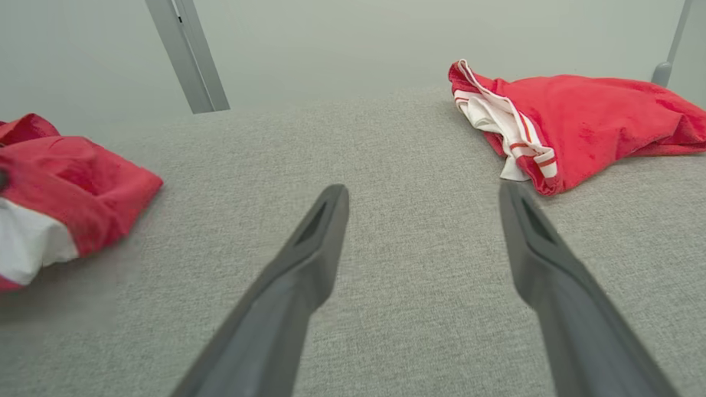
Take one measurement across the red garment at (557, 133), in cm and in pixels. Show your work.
Actual size ~ 19.8 cm
Edge pixels: (472, 124), (704, 150)
Size in pixels = sqrt((704 - 472)**2 + (150 - 124)**2) = 233 px
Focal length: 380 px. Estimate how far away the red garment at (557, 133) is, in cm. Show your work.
Distance from the camera = focal length * actual size / size in pixels = 380 * 19.8 / 233 = 32.3 cm
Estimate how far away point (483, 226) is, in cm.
25.1
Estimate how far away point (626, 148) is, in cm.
30.0
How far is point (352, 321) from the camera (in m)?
0.201
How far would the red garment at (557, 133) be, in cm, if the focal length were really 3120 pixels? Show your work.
Distance from the camera = focal length * actual size / size in pixels = 3120 * 19.8 / 233 = 265.1 cm
